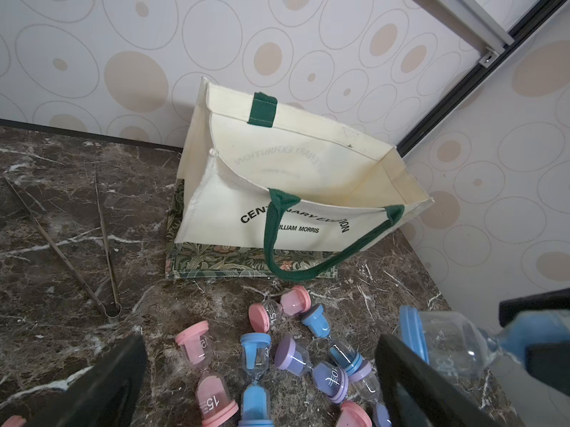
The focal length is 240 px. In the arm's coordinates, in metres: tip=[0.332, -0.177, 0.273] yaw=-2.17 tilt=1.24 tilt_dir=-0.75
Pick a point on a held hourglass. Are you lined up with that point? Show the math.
Held hourglass: at (439, 343)
Going straight down, the gripper lands at: (164, 412)
Offset right in the image: about 0.124 m
Offset up in the image: about 0.018 m
Image right, in the arm's axes = (cos(yaw), sin(yaw)) = (cos(-2.17), sin(-2.17)) = (-0.564, -0.826)
Image up, in the arm's axes = (-sin(yaw), cos(yaw)) = (0.826, -0.564)
Move = offset right * image right + offset up * image up = 0.124 * (-0.564, -0.826) + 0.018 * (0.826, -0.564) = (-0.055, -0.113) m
New position = tip + move = (0.332, -0.177) + (-0.055, -0.113) = (0.277, -0.290) m
Distance to move = sqrt((-0.055)^2 + (-0.113)^2) = 0.126 m
Lined up (within 0.02 m)? 0.126 >= 0.02, so no
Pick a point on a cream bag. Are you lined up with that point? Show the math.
Cream bag: at (290, 173)
Going straight down, the gripper lands at: (164, 412)
Offset right in the image: about 0.120 m
Offset up in the image: about 0.316 m
Image right, in the arm's axes = (cos(yaw), sin(yaw)) = (cos(-2.17), sin(-2.17)) = (-0.564, -0.826)
Image up, in the arm's axes = (-sin(yaw), cos(yaw)) = (0.826, -0.564)
Move = offset right * image right + offset up * image up = 0.120 * (-0.564, -0.826) + 0.316 * (0.826, -0.564) = (0.193, -0.277) m
New position = tip + move = (0.332, -0.177) + (0.193, -0.277) = (0.525, -0.454) m
Distance to move = sqrt(0.193^2 + (-0.277)^2) = 0.338 m
Lined up (within 0.02 m)? 0.338 >= 0.02, so no
